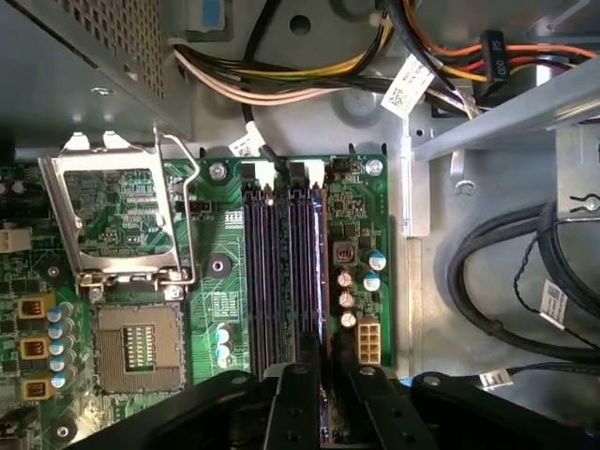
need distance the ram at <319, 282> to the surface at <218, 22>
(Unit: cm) About 13.1 cm.
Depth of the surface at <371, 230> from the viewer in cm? About 17.3 cm.
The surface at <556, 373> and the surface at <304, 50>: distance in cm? About 20.9 cm.
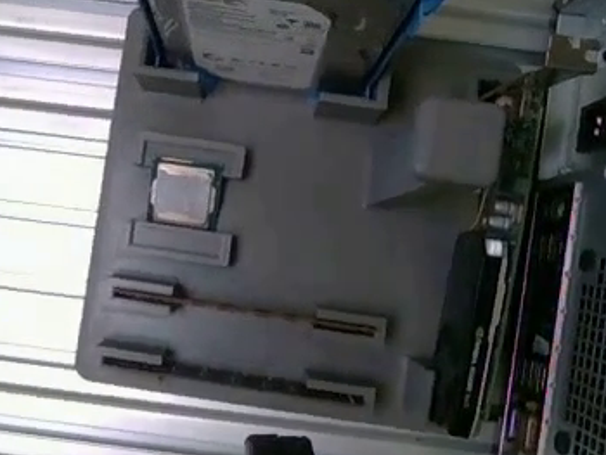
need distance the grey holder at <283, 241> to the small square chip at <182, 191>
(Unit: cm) About 5.9 cm.
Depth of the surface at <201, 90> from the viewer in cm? About 35.0 cm.
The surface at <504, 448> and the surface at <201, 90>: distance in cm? About 24.2 cm.
